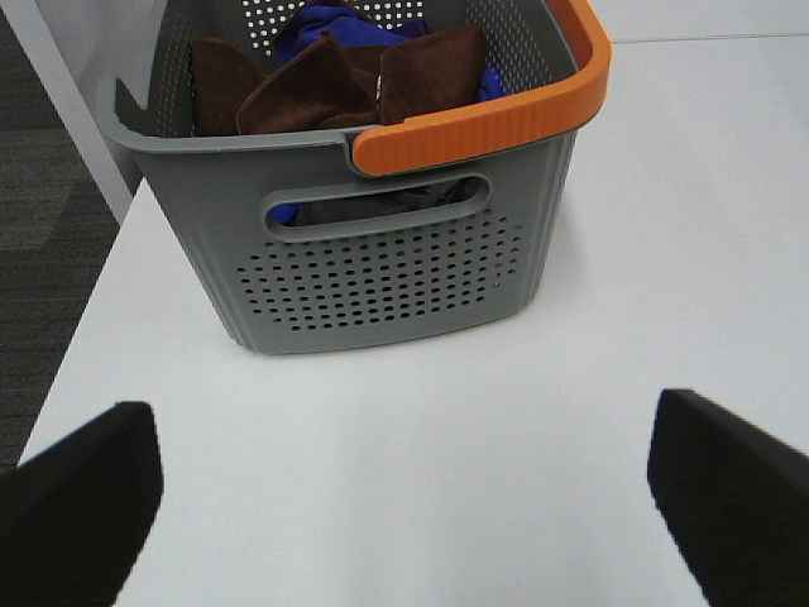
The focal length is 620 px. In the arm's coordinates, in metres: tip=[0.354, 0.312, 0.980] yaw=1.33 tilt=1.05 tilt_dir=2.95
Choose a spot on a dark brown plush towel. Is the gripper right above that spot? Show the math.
Dark brown plush towel: at (335, 82)
Going straight down, the gripper lands: below the picture
Offset right in the picture ~ -0.059 m
Offset up in the picture ~ 0.366 m
Picture right, in the arm's axes = (cos(yaw), sin(yaw)) = (cos(1.33), sin(1.33)) = (0.238, 0.971)
Picture up, in the arm's axes = (-sin(yaw), cos(yaw)) = (-0.971, 0.238)
Move = offset right * picture right + offset up * picture up = -0.059 * (0.238, 0.971) + 0.366 * (-0.971, 0.238) = (-0.369, 0.030) m
Goal = tip + move = (0.354, 0.312) + (-0.369, 0.030) = (-0.015, 0.342) m
Distance to move = sqrt((-0.369)**2 + 0.030**2) = 0.370 m
Lined up (within 0.02 m)? 0.370 >= 0.02, so no
